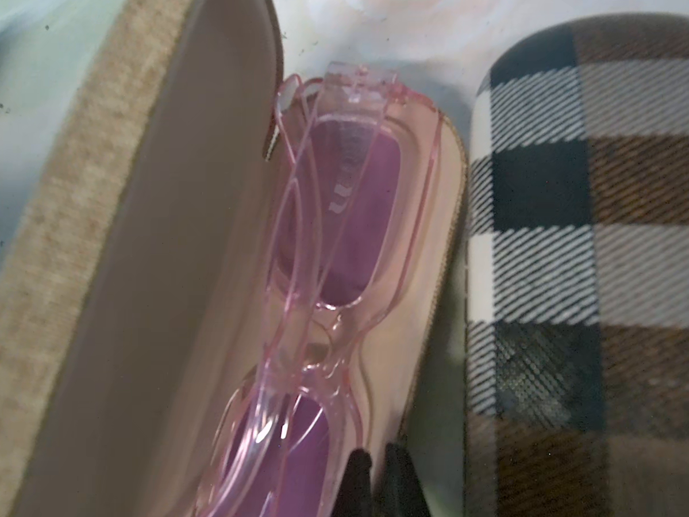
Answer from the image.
Which lies at the greater depth: the spot at (x=428, y=267) or the spot at (x=525, y=276)?
[A] the spot at (x=428, y=267)
[B] the spot at (x=525, y=276)
[A]
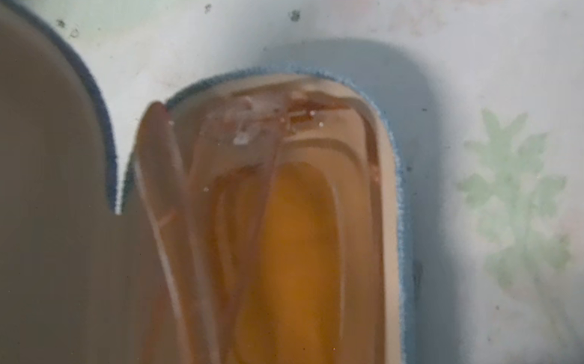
Which lies at the greater depth: the spot at (x=526, y=155) or the spot at (x=326, y=55)?
[A] the spot at (x=326, y=55)
[B] the spot at (x=526, y=155)
[A]
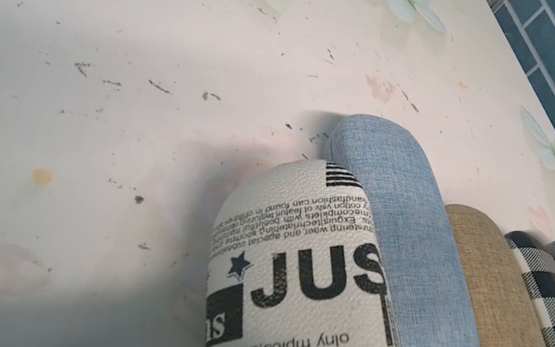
Which lies at the greater depth: the spot at (x=333, y=148) or the spot at (x=326, y=229)?
[A] the spot at (x=326, y=229)
[B] the spot at (x=333, y=148)
[B]
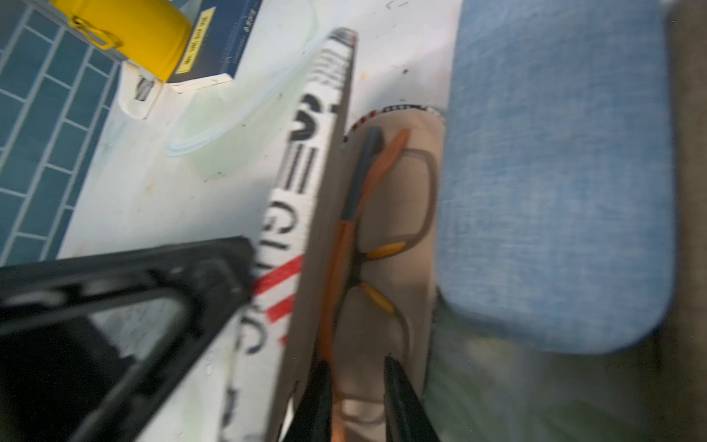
Which lies at the greater depth: the spot at (x=486, y=406) or the spot at (x=501, y=139)?
[A] the spot at (x=486, y=406)
[B] the spot at (x=501, y=139)
[A]
